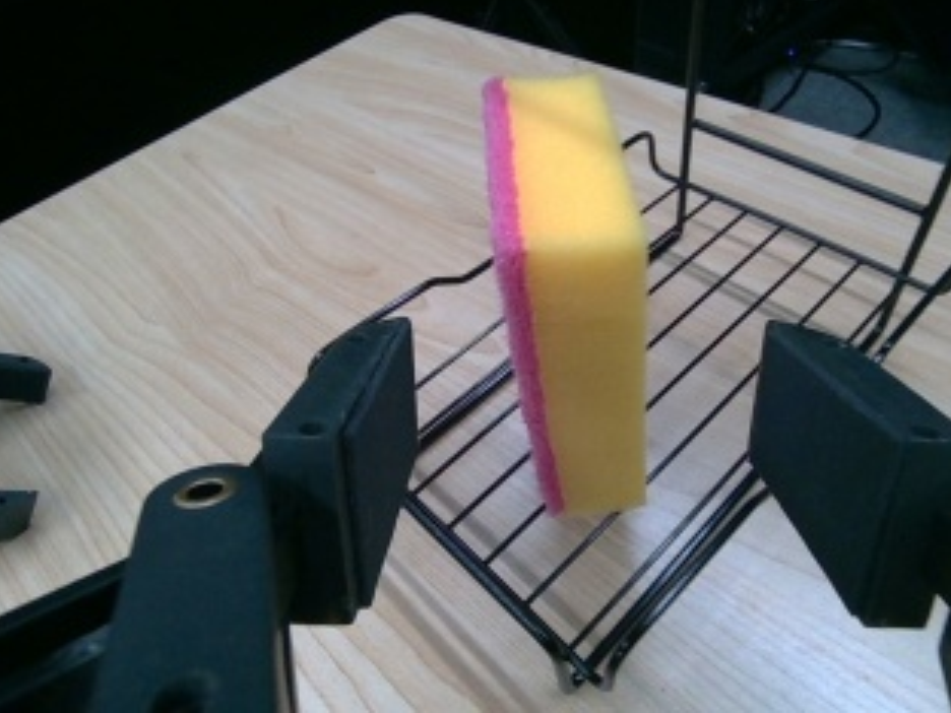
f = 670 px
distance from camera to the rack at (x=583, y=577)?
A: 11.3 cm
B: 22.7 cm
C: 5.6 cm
B

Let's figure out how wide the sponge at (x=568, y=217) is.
2.8 cm

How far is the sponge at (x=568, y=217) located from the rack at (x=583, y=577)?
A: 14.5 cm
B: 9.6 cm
A

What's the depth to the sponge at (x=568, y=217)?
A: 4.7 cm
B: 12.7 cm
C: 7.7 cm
B

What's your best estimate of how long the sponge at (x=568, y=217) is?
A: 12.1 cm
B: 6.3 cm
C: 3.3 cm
A

